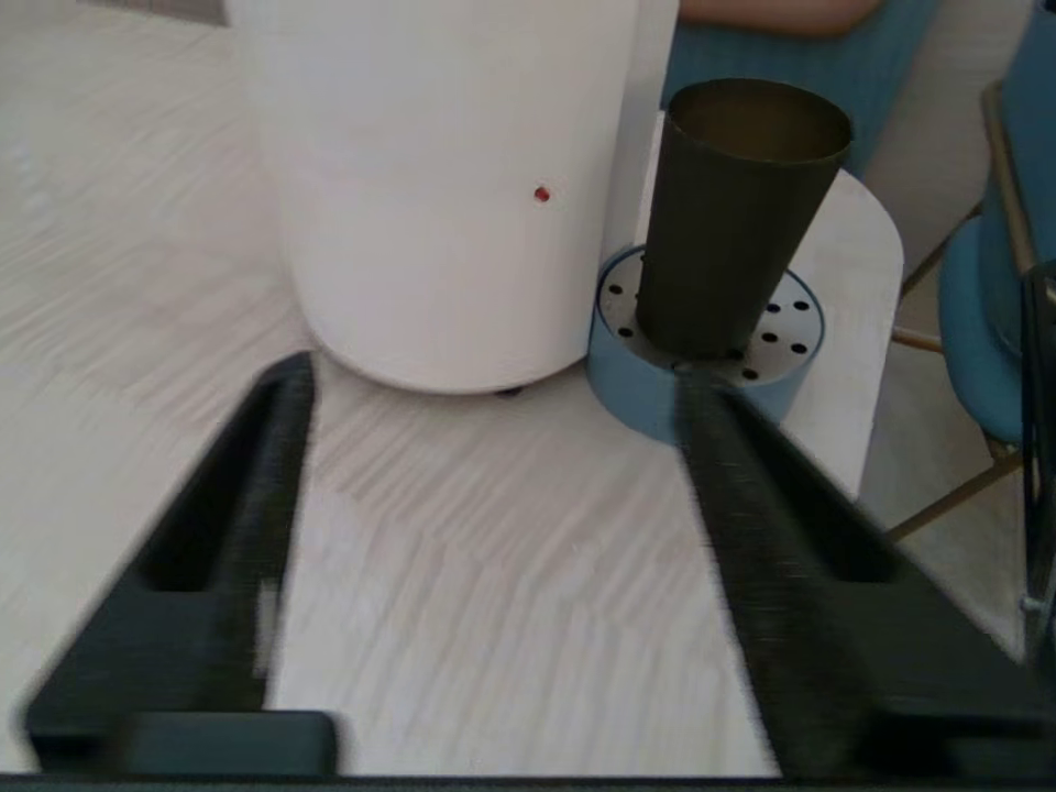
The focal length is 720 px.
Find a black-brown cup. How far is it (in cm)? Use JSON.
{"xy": [758, 135], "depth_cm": 32.6}
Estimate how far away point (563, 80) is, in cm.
28.1
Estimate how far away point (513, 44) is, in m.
0.263
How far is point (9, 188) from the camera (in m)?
0.613
